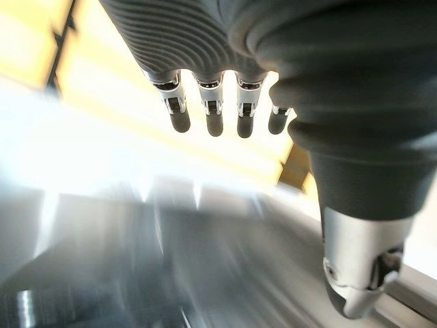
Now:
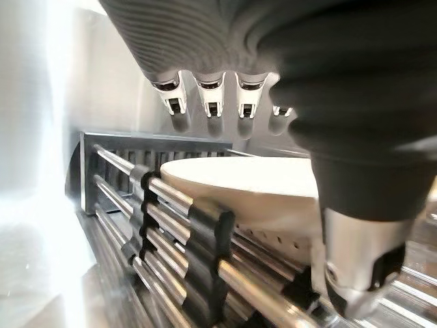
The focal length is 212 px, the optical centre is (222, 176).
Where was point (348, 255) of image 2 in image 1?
on the gripper
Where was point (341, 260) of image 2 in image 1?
on the gripper
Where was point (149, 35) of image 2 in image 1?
on the gripper
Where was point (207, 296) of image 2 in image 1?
out of view
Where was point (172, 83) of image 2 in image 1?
on the gripper
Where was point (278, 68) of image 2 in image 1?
on the gripper
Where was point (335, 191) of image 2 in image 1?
on the gripper
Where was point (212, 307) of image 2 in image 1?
out of view
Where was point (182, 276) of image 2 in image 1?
out of view
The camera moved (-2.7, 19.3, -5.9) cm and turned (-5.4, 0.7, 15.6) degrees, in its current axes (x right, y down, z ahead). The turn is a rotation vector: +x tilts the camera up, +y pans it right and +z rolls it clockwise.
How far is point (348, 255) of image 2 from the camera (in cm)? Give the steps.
Match in image 1: it moves with the camera, so can't triangulate
Depth by eye ≈ 7.0 cm
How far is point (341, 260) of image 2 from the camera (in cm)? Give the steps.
Match in image 1: it moves with the camera, so can't triangulate
Depth by eye ≈ 7.2 cm
